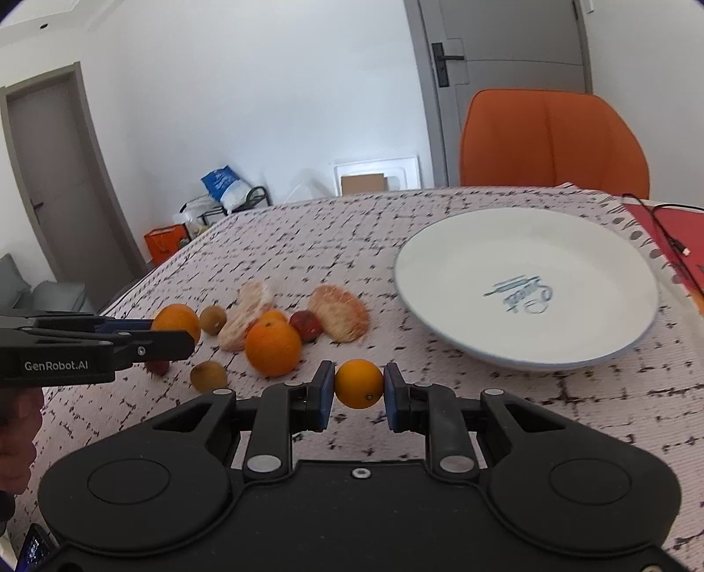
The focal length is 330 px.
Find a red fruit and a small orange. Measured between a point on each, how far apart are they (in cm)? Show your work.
Red fruit: at (306, 324), depth ≈ 24.4 cm
Small orange: at (357, 378), depth ≈ 12.3 cm
Difference in the image plane ≈ 4.0 cm
Depth difference = 24.4 - 12.3 = 12.1 cm
Distance = √(difference in the image plane² + depth difference²) = √(4.0² + 12.1²) = 12.7 cm
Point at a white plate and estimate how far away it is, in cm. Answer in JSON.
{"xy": [524, 288], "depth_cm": 24.2}
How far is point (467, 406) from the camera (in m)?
0.086
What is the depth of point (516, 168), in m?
0.625
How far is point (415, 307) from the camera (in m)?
0.200
